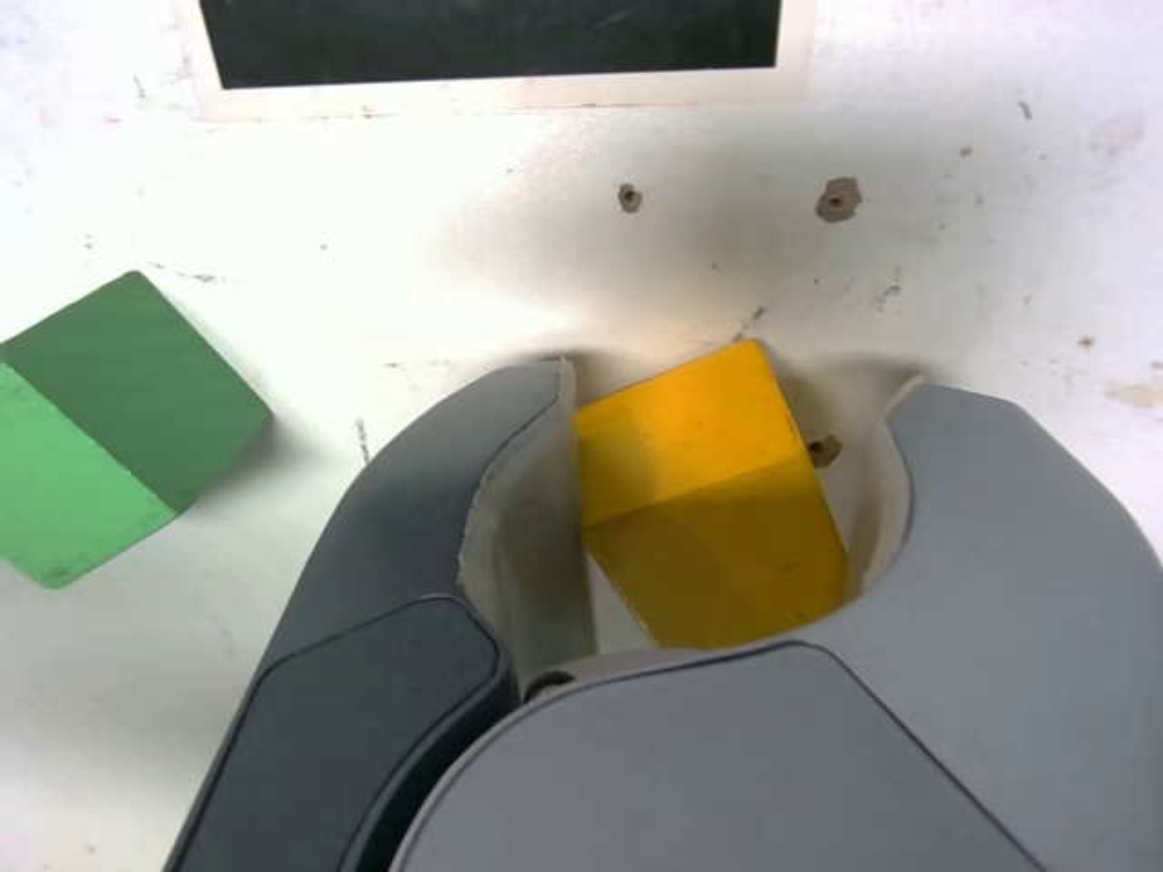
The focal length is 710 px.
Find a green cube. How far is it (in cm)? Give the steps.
Location: (128, 413)
Opposite edges: (38, 325), (159, 525)
Apparent span = √((159 - 38)² + (525 - 325)²) = 234 px
True span ≈ 4.0 cm
Depth = focal length × true span / apparent span = 710 × 4.0 / 234 = 12.1 cm
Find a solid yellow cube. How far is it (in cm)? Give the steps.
Location: (709, 527)
Opposite edges: (595, 555), (810, 466)
Apparent span = √((810 - 595)² + (555 - 466)²) = 233 px
True span ≈ 4.0 cm
Depth = focal length × true span / apparent span = 710 × 4.0 / 233 = 12.2 cm
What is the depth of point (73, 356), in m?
0.12
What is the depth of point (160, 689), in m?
0.22
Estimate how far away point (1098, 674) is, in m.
0.06
